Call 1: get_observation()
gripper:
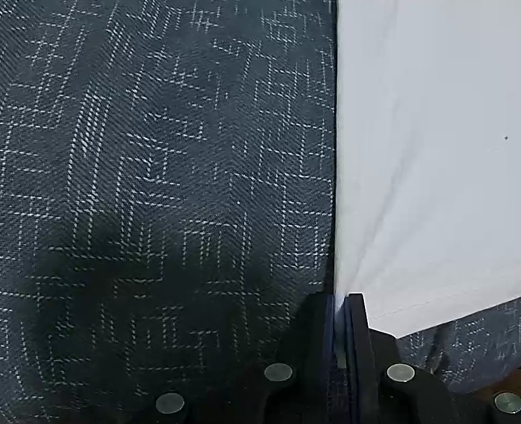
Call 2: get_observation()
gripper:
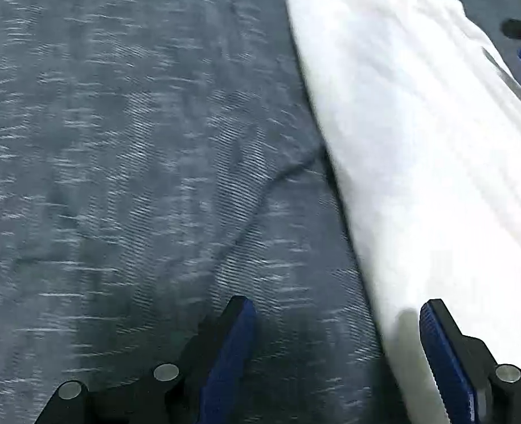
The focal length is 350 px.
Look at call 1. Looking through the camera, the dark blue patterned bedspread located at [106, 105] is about 11.1cm away.
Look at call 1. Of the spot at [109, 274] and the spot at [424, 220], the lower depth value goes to the spot at [109, 274].
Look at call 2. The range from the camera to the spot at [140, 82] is 16.3cm.
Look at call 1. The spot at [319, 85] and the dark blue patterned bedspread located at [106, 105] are 8.9cm apart.
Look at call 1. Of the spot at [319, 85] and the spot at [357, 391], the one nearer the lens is the spot at [357, 391].
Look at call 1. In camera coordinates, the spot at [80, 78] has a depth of 10.8cm.
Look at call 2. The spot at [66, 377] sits 10.4cm from the camera.
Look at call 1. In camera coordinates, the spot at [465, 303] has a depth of 14.9cm.
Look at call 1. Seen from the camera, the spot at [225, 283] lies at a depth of 11.7cm.
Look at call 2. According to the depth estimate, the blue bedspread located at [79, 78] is 15.2cm from the camera.
